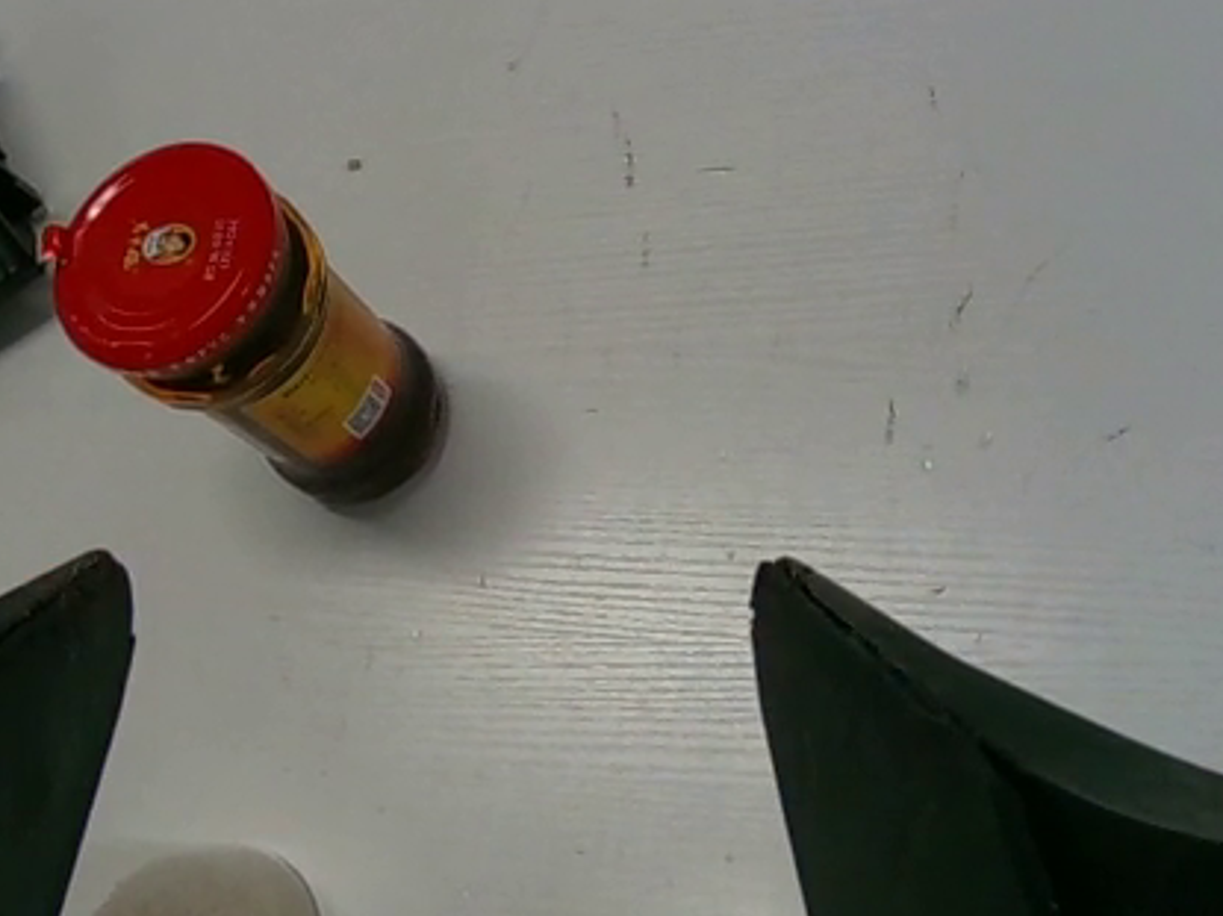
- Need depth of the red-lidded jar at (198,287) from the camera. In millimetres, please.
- It's 290 millimetres away.
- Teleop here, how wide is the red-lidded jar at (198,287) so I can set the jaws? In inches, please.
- Maybe 2.2 inches.
